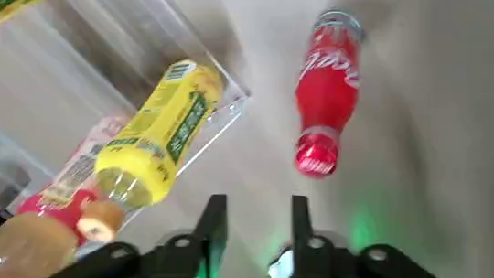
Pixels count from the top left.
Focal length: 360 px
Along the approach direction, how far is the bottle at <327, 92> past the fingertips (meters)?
~0.092 meters
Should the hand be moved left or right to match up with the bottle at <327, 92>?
right
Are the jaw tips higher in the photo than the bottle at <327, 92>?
no
